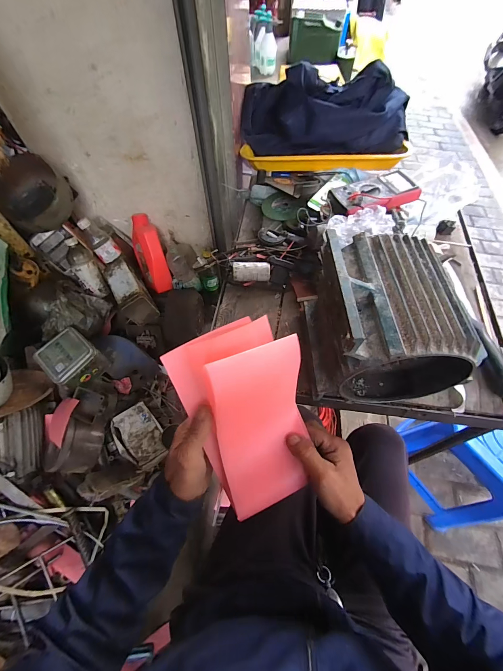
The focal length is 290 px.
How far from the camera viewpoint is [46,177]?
77.6 cm

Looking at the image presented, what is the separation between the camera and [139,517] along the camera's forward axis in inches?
12.98

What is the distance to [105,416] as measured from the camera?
0.77m

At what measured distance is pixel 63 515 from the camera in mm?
664

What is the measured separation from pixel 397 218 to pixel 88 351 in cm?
76.7

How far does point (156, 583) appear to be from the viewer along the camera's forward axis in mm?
325

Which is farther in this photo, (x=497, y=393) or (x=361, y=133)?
(x=361, y=133)

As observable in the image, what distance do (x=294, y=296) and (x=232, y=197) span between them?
37.7 centimetres

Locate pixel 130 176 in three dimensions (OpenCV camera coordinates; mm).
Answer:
(-323, -423, 776)

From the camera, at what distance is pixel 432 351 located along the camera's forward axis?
1.049 ft

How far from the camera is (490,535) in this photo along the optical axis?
3.453 ft

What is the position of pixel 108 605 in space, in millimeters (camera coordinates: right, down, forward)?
(-151, 284, 294)

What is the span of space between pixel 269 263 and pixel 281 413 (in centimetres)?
33.5

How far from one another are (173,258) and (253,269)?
0.40 meters

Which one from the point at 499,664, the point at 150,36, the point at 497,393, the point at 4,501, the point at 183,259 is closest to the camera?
the point at 499,664

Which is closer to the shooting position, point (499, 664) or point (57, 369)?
point (499, 664)

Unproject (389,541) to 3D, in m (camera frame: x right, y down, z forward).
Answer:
(0.157, 0.234, 0.323)

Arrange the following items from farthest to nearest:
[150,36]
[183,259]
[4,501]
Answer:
[183,259] > [4,501] > [150,36]

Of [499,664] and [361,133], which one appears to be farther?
[361,133]

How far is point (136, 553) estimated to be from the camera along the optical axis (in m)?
0.31

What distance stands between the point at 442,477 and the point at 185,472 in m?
1.26

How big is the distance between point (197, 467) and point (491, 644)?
1.145ft

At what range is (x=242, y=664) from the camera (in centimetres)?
24.4
